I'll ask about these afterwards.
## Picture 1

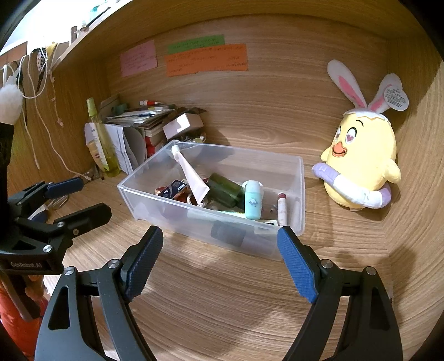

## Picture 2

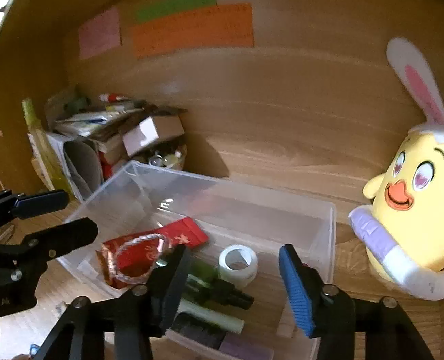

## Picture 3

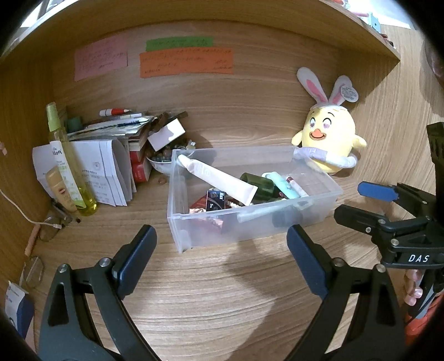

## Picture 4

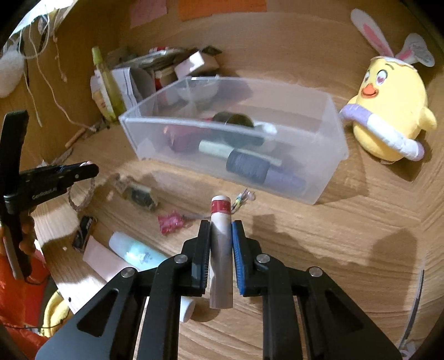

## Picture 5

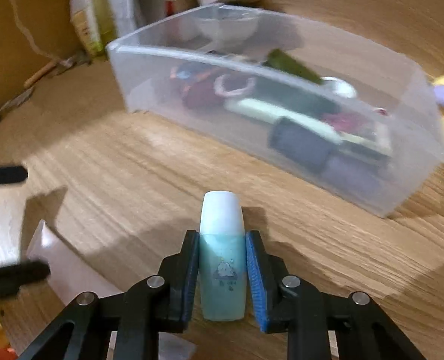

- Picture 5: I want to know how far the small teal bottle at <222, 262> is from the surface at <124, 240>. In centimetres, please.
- Somewhere around 7.0cm.
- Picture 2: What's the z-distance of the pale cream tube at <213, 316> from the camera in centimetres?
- Approximately 15.5cm.
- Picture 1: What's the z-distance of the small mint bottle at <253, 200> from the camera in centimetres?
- Roughly 24.2cm.
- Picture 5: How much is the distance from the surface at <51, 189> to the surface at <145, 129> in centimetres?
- Close to 10.4cm.
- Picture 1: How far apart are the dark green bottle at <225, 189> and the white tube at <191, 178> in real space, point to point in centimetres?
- About 5.8cm.
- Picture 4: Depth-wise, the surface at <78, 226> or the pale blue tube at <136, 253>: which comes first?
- The pale blue tube at <136, 253> sits closer.
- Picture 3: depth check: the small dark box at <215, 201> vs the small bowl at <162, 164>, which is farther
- The small bowl, by depth.
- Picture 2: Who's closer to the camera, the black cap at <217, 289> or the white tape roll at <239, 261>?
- The black cap is the nearer one.
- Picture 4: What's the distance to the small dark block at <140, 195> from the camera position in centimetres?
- Roughly 17.1cm.
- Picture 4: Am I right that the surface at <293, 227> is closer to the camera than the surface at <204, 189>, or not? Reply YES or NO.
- YES.
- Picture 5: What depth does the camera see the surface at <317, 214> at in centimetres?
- Somewhere near 14.4cm.
